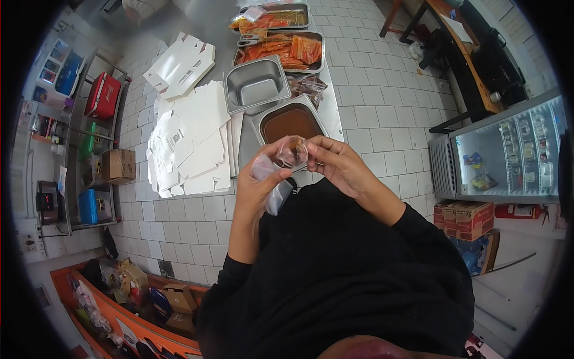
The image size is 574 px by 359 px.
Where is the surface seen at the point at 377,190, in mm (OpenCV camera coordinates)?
(141, 25, 279)

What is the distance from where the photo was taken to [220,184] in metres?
0.519

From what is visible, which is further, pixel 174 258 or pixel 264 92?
pixel 174 258

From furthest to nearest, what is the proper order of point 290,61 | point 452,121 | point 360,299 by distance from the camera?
1. point 452,121
2. point 290,61
3. point 360,299

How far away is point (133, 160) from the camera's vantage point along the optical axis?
139.8 cm

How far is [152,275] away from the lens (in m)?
1.291

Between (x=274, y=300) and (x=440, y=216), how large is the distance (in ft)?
5.477

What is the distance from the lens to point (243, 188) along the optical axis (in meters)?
0.285

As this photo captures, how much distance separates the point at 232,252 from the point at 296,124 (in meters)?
0.362

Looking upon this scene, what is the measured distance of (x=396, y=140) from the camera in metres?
1.369

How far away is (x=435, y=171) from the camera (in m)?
1.257

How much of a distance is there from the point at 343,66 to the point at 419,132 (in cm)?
92.3

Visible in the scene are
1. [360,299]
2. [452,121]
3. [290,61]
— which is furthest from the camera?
[452,121]

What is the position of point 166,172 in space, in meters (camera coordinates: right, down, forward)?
(-0.427, -0.010, 0.526)

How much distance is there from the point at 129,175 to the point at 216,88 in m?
1.673

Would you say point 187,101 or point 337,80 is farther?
point 337,80

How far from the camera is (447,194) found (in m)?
1.102

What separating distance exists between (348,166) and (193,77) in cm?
64.0

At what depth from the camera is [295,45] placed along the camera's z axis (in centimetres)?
49.4

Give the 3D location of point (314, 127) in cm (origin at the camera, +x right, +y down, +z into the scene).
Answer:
(5.8, -12.3, 45.6)

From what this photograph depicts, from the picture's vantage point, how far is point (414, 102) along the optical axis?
1392 millimetres

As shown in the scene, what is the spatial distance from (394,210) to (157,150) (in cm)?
72.3
